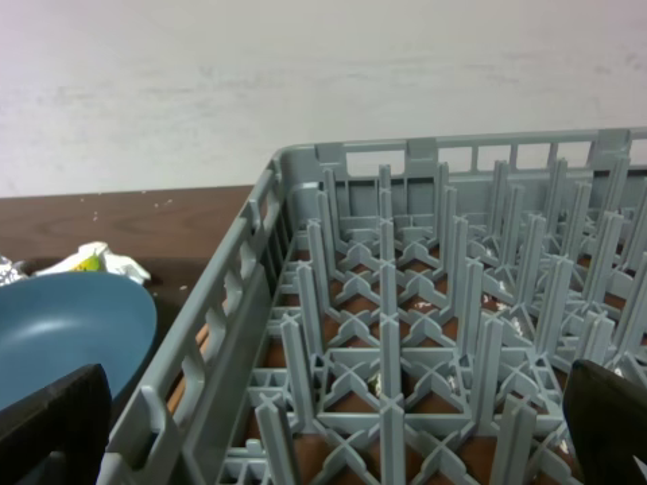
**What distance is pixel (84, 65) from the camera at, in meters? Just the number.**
0.579

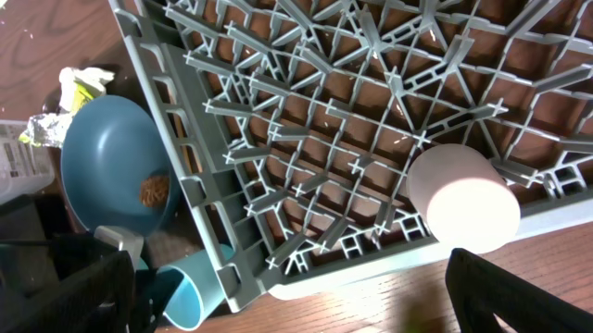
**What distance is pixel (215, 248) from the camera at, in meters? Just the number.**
0.293

